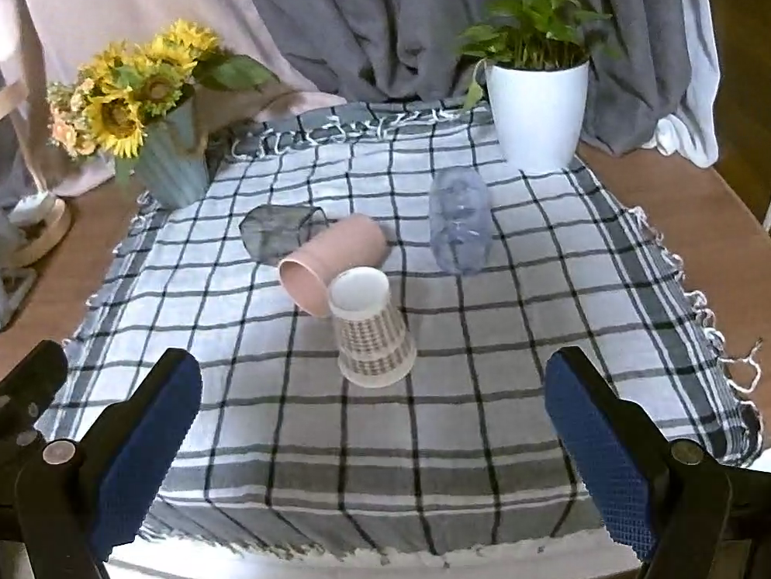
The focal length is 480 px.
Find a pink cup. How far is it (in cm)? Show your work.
Location: (354, 240)
Endpoints: (292, 300), (374, 220)
Apparent span = sqrt((374 - 292)^2 + (300 - 220)^2) = 115 px
Real span ≈ 12.3 cm
Depth = focal length * real span / apparent span = 480 * 12.3 / 115 = 51.3 cm
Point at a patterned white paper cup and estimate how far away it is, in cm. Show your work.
Location: (371, 331)
Endpoints: (335, 332), (403, 321)
Apparent span = sqrt((403 - 335)^2 + (332 - 321)^2) = 69 px
Real span ≈ 5.8 cm
Depth = focal length * real span / apparent span = 480 * 5.8 / 69 = 40.3 cm
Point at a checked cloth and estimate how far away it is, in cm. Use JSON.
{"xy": [293, 457], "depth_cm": 36.8}
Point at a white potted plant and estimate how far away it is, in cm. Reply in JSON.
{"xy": [534, 44], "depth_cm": 54.5}
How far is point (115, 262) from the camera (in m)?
0.64
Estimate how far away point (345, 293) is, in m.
0.39
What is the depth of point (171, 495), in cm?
35.1
